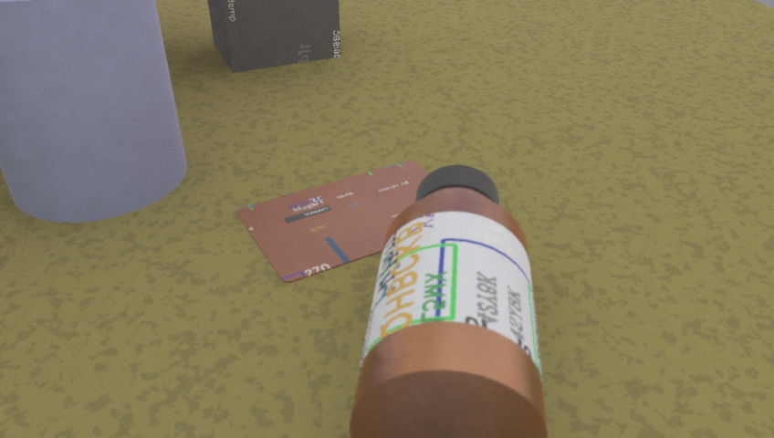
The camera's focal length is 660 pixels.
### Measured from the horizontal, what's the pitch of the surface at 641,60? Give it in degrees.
0°

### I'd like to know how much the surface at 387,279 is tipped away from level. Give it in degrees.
53°

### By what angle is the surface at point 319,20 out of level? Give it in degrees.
90°

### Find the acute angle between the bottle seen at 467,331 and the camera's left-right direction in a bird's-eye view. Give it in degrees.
84°

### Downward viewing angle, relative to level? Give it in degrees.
35°

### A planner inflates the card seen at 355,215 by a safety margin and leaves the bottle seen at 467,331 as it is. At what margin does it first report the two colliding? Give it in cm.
1.3 cm

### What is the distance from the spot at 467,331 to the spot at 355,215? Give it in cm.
12.5 cm

